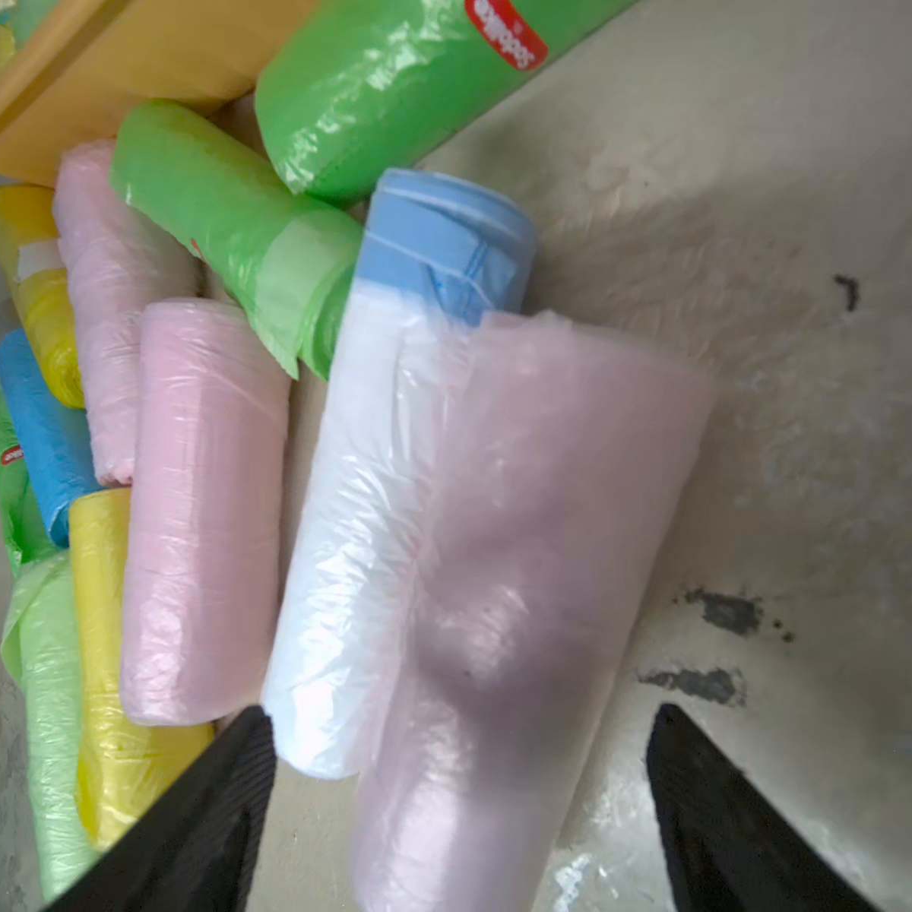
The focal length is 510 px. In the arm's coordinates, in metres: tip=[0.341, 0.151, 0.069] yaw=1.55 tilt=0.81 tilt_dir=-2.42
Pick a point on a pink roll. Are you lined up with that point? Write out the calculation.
Pink roll: at (526, 551)
Spot straight below the gripper: (482, 731)
Offset right in the image ≈ 0.011 m
Offset up in the image ≈ 0.033 m
Image right, in the arm's axes = (cos(yaw), sin(yaw)) = (cos(1.55), sin(1.55)) = (0.021, 1.000)
Image up, in the arm's axes = (-sin(yaw), cos(yaw)) = (-1.000, 0.021)
Move = offset right * image right + offset up * image up = 0.011 * (0.021, 1.000) + 0.033 * (-1.000, 0.021) = (-0.033, 0.012) m
Target = tip + move = (0.341, 0.151) + (-0.033, 0.012) = (0.308, 0.163) m
Distance to move = sqrt((-0.033)^2 + 0.012^2) = 0.035 m
Lined up (within 0.02 m)? 0.035 >= 0.02, so no
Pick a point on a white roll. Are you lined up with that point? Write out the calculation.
White roll: at (352, 513)
Spot straight below the gripper: (482, 731)
Offset right in the image ≈ -0.040 m
Offset up in the image ≈ 0.039 m
Image right, in the arm's axes = (cos(yaw), sin(yaw)) = (cos(1.55), sin(1.55)) = (0.021, 1.000)
Image up, in the arm's axes = (-sin(yaw), cos(yaw)) = (-1.000, 0.021)
Move = offset right * image right + offset up * image up = -0.040 * (0.021, 1.000) + 0.039 * (-1.000, 0.021) = (-0.040, -0.039) m
Target = tip + move = (0.341, 0.151) + (-0.040, -0.039) = (0.301, 0.112) m
Distance to move = sqrt((-0.040)^2 + (-0.039)^2) = 0.056 m
Lined up (within 0.02 m)? 0.056 >= 0.02, so no
